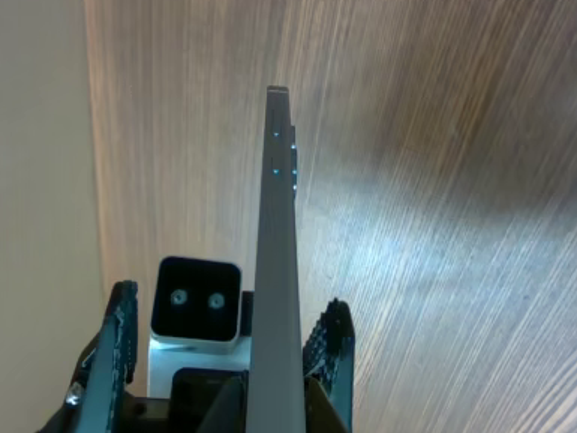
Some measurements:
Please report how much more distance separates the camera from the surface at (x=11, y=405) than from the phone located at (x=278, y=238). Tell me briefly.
by 52.6 cm
